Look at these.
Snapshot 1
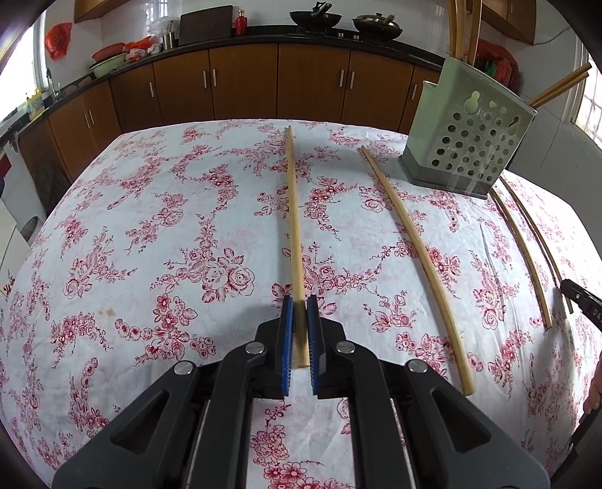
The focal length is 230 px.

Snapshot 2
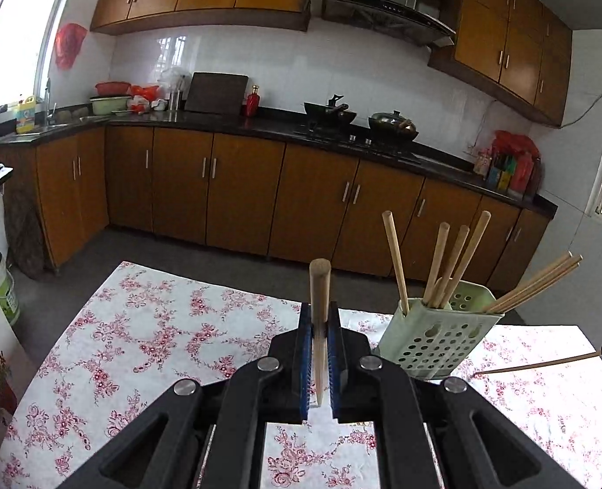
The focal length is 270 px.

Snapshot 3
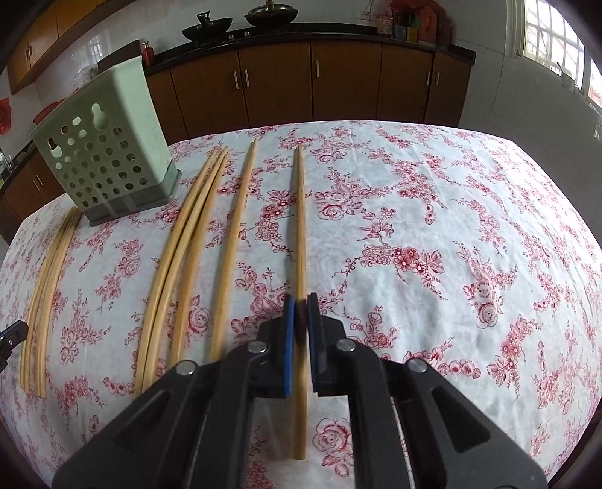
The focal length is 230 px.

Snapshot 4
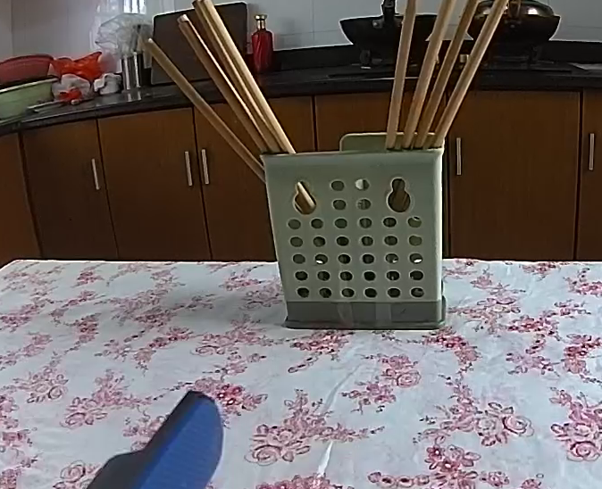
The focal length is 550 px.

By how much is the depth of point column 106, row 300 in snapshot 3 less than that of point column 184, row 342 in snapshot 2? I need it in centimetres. 18.4 cm
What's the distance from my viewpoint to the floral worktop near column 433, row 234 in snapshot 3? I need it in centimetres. 15.8 cm
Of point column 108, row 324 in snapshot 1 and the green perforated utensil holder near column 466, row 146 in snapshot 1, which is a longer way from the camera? the green perforated utensil holder near column 466, row 146 in snapshot 1
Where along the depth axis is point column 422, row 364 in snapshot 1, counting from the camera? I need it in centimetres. 6.5 cm
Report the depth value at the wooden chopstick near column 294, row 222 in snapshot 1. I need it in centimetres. 16.6 cm
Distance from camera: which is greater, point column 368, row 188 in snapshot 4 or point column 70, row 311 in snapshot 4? point column 70, row 311 in snapshot 4
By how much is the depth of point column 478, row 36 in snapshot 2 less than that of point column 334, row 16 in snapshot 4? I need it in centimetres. 93.4 cm
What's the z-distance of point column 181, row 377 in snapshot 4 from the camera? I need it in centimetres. 38.5 cm
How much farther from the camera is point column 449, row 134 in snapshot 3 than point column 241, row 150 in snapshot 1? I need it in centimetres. 5.2 cm
